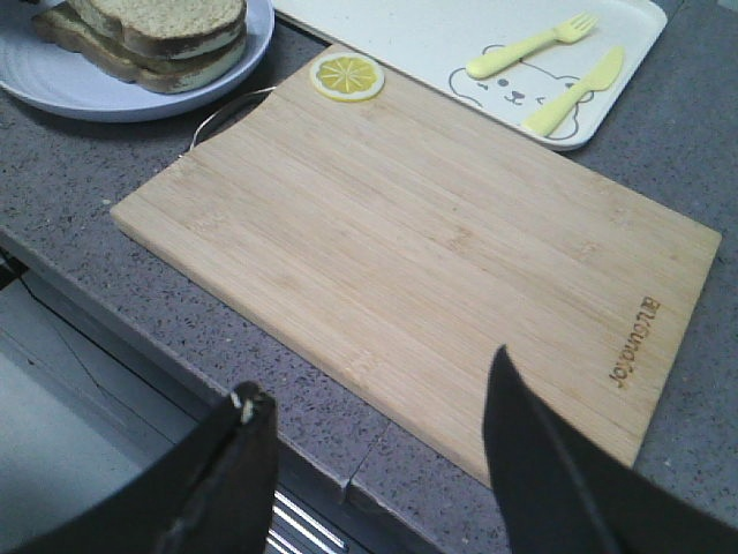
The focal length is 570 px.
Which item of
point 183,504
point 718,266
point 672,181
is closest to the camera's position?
point 183,504

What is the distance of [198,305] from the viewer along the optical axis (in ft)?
1.11

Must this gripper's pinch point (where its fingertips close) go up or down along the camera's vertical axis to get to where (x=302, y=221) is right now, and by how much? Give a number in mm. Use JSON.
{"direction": "up", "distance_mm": 59}

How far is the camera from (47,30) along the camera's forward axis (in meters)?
0.45

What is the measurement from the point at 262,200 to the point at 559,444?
1.020ft

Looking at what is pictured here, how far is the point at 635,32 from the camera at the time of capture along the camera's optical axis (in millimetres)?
553

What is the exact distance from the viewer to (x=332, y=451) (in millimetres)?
298

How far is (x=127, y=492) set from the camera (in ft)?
0.25

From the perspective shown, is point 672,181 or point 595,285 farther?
point 672,181

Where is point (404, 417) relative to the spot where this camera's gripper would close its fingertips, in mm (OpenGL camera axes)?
(17, -49, -182)

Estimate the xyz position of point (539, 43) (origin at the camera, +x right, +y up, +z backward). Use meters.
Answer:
(0.155, 0.197, -0.512)

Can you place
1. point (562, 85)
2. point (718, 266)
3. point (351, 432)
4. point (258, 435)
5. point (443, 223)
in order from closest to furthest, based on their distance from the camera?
point (258, 435) < point (351, 432) < point (443, 223) < point (718, 266) < point (562, 85)

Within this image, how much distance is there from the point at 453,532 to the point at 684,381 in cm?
17.0

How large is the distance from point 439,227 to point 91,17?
0.29m

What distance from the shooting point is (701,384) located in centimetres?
34.1

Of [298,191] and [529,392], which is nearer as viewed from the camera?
[529,392]

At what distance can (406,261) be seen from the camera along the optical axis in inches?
13.88

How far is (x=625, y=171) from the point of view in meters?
0.44

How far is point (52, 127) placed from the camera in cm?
41.5

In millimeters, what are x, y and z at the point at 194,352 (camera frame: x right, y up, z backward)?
(-96, -50, -320)

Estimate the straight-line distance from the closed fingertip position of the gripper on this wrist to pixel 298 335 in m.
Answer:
0.21

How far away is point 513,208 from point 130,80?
11.95 inches

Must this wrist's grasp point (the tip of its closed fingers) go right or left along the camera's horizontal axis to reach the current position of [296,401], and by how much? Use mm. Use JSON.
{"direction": "left", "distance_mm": 40}

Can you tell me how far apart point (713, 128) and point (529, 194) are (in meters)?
0.21

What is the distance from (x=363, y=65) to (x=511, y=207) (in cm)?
17.1

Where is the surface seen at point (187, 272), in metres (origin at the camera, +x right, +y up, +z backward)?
(-0.107, -0.006, -0.343)

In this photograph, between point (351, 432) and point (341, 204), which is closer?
point (351, 432)
